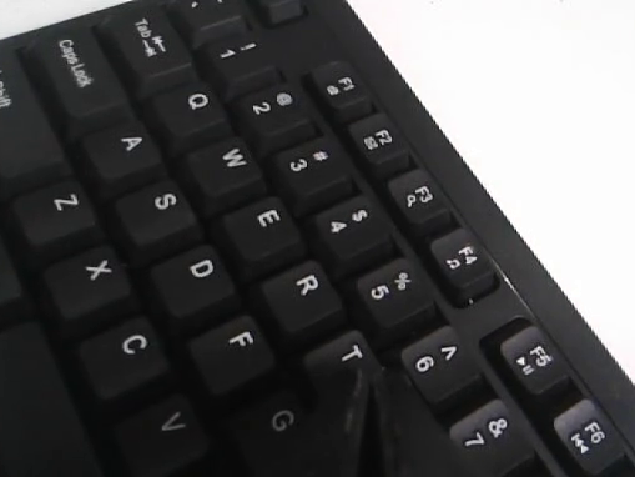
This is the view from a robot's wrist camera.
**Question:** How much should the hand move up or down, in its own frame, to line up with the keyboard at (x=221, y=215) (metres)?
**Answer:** The keyboard is 0.035 m up.

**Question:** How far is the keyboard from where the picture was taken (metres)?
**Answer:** Looks like 0.146 m.

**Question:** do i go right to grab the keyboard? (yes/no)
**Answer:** No.

